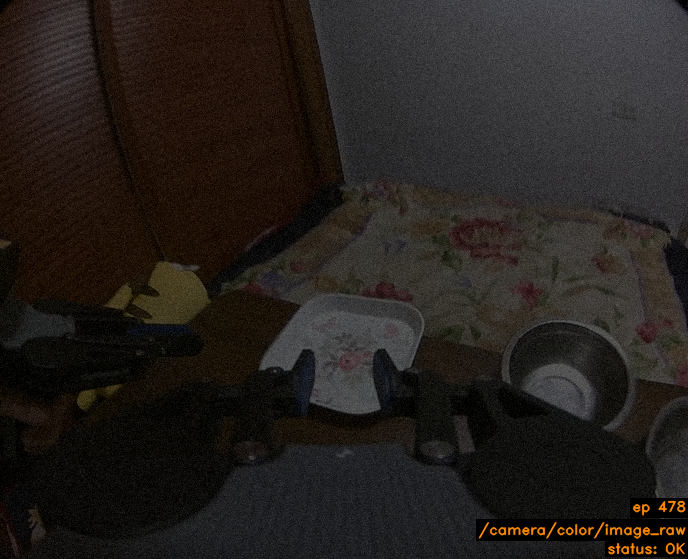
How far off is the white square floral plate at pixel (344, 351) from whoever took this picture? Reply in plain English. The depth is 32.5 cm.
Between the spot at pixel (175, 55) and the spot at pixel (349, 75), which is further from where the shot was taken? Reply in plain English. The spot at pixel (349, 75) is further away.
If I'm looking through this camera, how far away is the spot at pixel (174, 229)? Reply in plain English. Depth: 81.6 cm.
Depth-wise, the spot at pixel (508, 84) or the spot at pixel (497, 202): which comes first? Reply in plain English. It looks like the spot at pixel (497, 202) is nearer.
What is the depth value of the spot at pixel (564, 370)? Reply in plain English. Roughly 23.6 cm.
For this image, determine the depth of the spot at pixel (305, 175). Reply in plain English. It's 126.5 cm away.
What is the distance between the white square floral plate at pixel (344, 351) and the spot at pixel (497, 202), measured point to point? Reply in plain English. 109.5 cm
